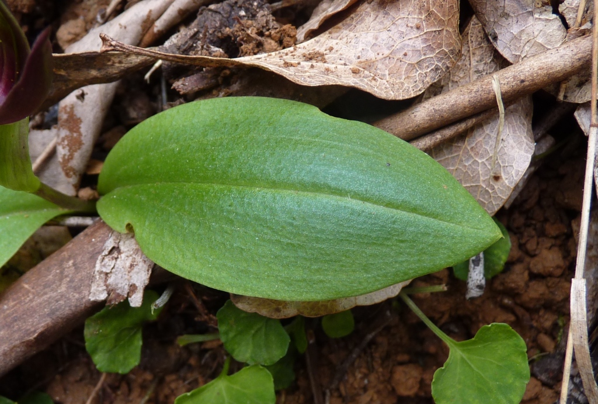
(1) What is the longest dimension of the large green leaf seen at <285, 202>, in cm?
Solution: 6.1 cm
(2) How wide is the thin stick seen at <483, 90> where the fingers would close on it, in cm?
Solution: 0.5 cm
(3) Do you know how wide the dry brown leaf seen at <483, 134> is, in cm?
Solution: 1.8 cm
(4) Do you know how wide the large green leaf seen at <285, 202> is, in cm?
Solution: 3.0 cm
